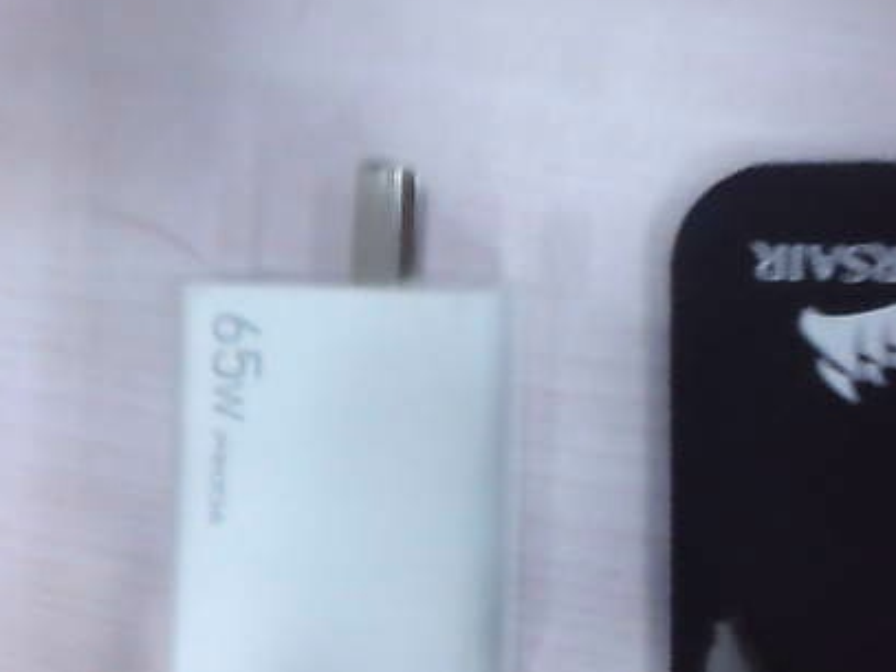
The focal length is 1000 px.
The white charger lies roughly 1.5 inches from the fingertips.
